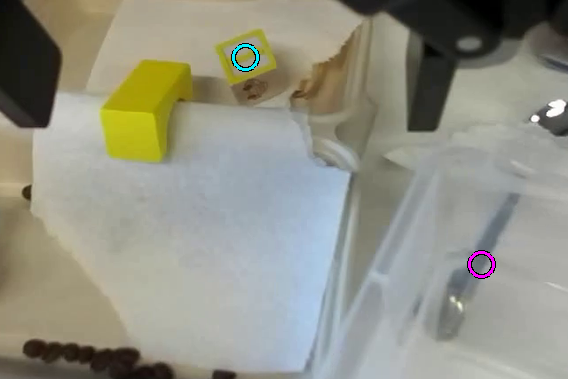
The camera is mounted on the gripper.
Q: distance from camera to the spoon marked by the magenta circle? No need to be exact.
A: 34 centimetres.
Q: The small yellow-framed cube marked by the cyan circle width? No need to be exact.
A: 3 centimetres.
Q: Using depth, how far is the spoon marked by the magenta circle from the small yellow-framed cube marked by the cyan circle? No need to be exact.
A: 20 centimetres.
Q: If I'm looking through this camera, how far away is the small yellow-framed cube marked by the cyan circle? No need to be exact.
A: 42 centimetres.
